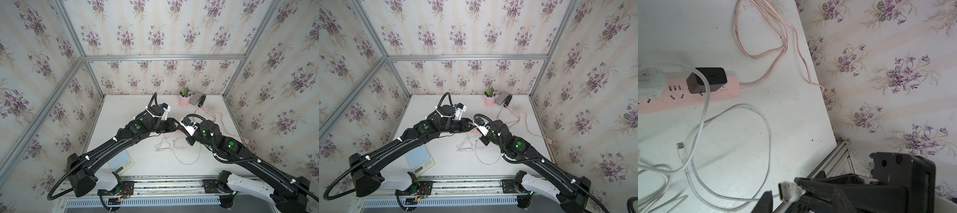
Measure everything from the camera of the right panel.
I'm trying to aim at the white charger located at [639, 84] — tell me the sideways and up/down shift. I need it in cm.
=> left by 20.1 and up by 3.0
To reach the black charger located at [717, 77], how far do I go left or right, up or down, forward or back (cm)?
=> left by 14.9, up by 1.6 and forward by 19.9
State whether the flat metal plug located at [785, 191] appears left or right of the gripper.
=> left
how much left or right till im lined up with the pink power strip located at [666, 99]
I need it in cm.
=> left by 22.4
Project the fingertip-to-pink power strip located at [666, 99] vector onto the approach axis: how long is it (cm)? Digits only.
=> 16.7
